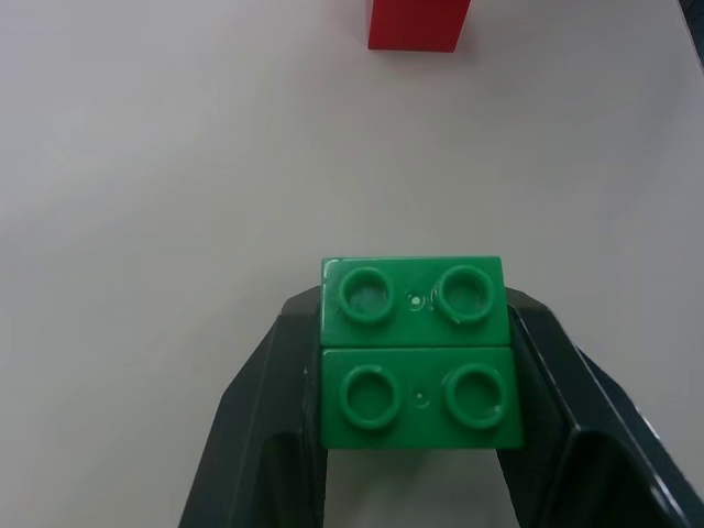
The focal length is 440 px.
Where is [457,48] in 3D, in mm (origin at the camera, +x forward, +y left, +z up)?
(158, -38, 80)

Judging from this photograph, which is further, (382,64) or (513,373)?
(382,64)

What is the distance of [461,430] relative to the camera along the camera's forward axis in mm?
69

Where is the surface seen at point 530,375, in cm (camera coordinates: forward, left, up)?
(6.8, -2.8, -1.7)

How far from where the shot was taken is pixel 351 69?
153 mm

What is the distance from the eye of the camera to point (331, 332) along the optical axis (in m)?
0.075

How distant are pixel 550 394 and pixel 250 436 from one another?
4.3cm

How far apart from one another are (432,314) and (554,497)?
32mm

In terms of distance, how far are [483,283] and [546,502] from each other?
0.113 feet

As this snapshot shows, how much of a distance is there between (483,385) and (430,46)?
0.130 meters

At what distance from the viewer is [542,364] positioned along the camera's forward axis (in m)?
0.066

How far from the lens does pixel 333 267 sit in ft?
0.263

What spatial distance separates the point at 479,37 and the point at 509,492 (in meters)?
0.151

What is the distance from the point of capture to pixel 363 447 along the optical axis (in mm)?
70

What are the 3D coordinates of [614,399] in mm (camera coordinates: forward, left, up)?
(61, -38, -19)

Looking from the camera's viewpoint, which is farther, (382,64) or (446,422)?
(382,64)

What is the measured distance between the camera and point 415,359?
7.3cm

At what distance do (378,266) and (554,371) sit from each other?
0.033 metres

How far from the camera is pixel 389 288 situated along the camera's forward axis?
7.5cm

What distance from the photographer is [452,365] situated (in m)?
0.072

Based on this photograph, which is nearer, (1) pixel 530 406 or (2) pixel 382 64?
(1) pixel 530 406
